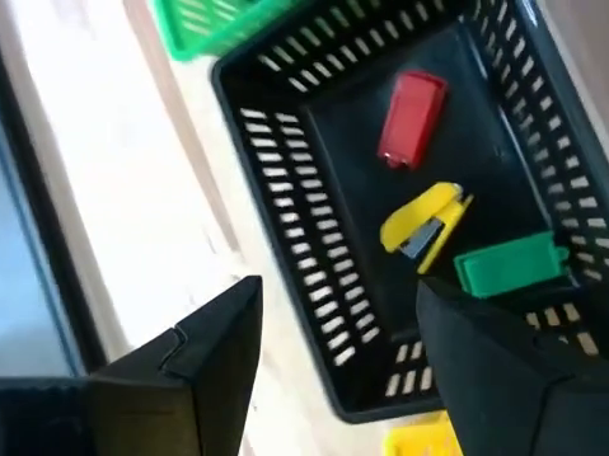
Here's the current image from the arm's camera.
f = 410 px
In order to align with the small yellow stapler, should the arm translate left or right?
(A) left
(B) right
B
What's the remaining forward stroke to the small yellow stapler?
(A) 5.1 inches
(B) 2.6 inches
B
